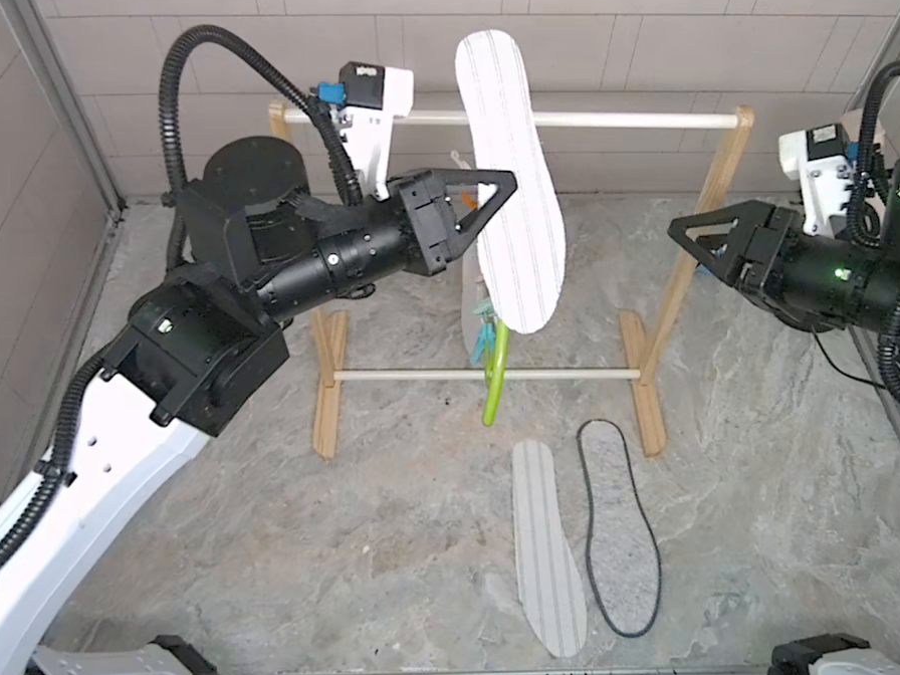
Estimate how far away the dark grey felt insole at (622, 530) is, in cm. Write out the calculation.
Edge pixels: (615, 423), (629, 638)
Real size ≈ 24.9 cm
Apparent size = √((629 - 615)² + (638 - 423)²) = 215 px
Focal length ≈ 740 px
Distance from the camera = focal length × real size / apparent size = 740 × 24.9 / 215 = 85.7 cm
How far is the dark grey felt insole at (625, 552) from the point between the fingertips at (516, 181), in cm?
53.1
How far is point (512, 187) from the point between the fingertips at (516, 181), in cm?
0.8
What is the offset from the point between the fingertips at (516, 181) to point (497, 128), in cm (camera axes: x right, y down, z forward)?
-1.4, -3.8, -0.4
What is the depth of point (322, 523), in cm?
88.1
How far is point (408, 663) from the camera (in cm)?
78.4
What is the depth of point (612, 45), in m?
1.064
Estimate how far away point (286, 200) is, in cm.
40.6
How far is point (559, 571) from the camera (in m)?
0.843
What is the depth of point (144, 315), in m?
0.439
